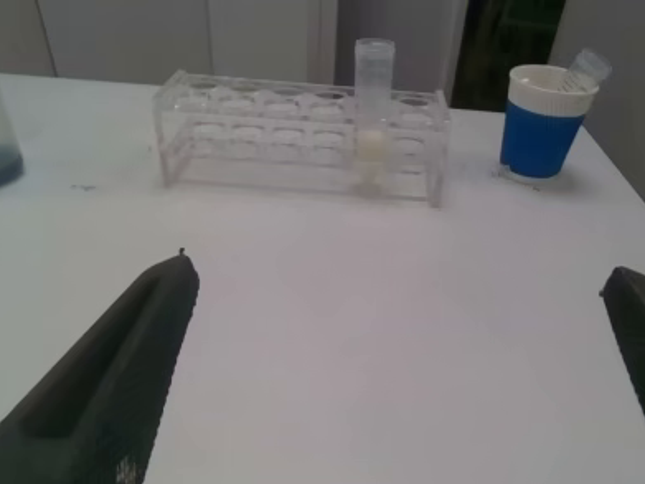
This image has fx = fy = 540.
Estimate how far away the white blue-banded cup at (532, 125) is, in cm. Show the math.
Actual size ≈ 10.5 cm
Edge pixels: (509, 176), (559, 68)
Apparent size = sqrt((559 - 509)^2 + (176 - 68)^2) = 119 px
Distance = focal length * actual size / apparent size = 540 * 10.5 / 119 = 47.6 cm
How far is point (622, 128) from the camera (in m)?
1.48
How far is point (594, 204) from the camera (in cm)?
48.3
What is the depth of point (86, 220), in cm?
40.9
